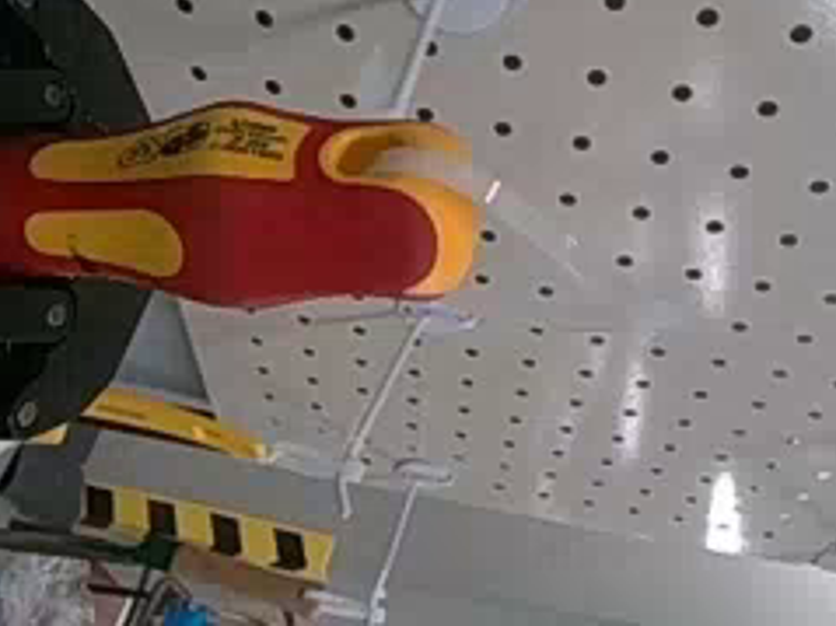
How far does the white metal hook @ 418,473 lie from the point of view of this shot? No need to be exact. roughly 48 centimeters
